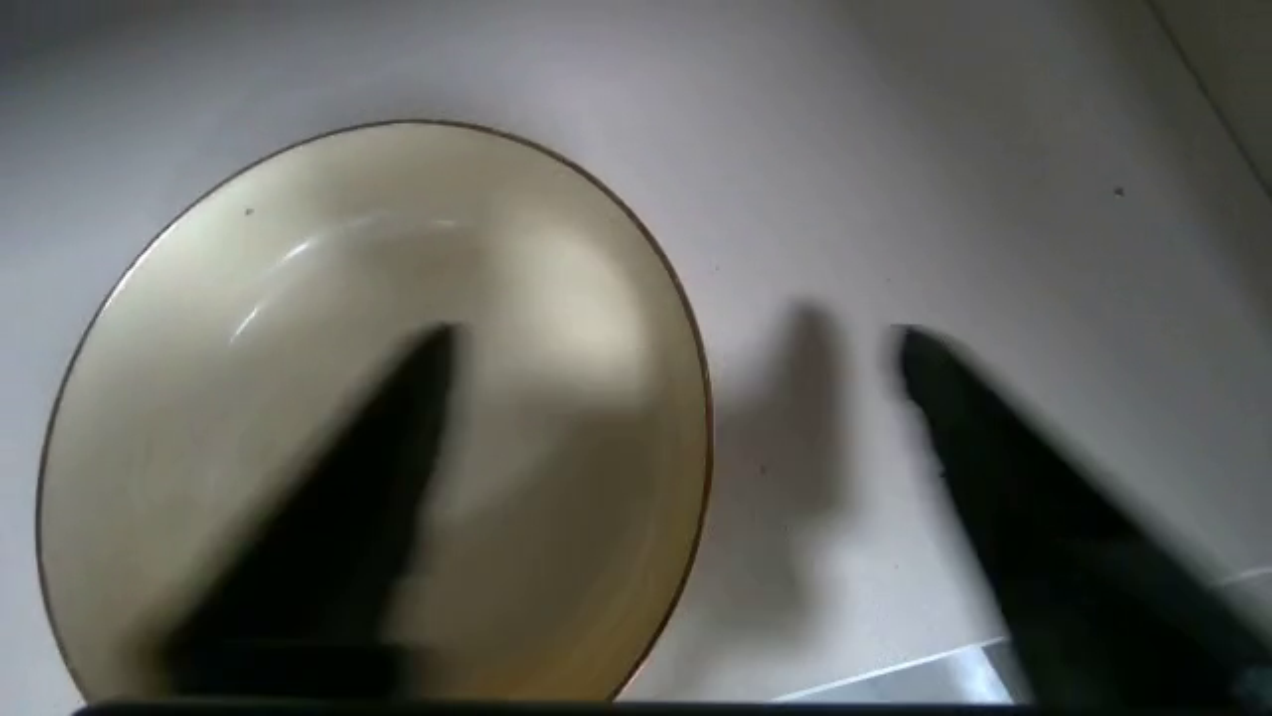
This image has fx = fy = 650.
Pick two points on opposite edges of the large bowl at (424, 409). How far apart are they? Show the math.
Real size ~ 14.5 cm
Opposite edges: (54, 411), (708, 408)
Size in the image = sqrt((708 - 54)**2 + (411 - 408)**2) = 654 px
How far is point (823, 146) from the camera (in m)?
0.175
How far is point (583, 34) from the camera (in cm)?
20.0
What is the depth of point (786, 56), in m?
0.186
